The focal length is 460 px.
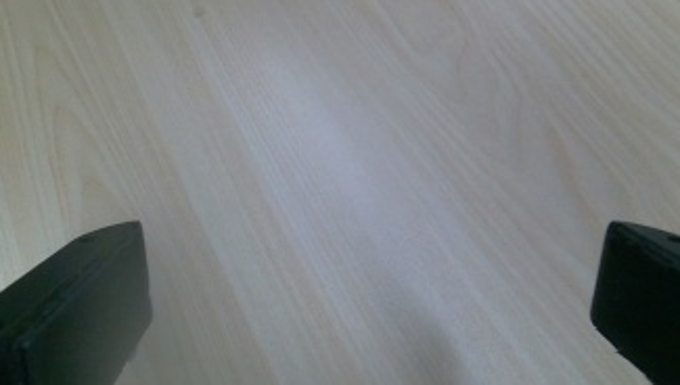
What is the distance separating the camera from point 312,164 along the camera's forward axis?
0.20 m

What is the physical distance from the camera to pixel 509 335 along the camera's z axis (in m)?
0.17

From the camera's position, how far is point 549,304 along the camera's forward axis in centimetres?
17.0

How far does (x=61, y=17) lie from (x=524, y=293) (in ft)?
0.83

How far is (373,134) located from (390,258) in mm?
55

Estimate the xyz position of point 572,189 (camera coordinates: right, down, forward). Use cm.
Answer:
(9.5, -0.1, 18.7)

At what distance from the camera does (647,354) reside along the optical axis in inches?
3.19

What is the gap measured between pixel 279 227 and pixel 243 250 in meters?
0.02

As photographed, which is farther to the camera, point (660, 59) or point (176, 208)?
point (660, 59)

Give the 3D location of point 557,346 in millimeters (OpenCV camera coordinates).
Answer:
(79, 56, 165)

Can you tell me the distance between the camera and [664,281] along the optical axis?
77 millimetres

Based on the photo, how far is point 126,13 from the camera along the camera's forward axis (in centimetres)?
23.0

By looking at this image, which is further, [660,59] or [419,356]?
[660,59]

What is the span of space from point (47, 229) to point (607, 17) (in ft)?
0.88

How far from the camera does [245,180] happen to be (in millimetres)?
193

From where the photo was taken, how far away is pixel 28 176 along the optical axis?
0.641ft

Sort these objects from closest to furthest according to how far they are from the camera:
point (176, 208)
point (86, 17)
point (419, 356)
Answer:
1. point (419, 356)
2. point (176, 208)
3. point (86, 17)

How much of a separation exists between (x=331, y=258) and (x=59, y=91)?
153mm

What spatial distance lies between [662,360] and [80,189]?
0.673 feet

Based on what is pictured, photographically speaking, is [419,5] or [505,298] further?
[419,5]

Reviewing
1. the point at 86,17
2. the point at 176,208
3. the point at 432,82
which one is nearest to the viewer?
the point at 176,208

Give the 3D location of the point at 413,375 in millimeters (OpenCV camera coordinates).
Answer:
(26, 66, 162)

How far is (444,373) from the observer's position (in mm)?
162
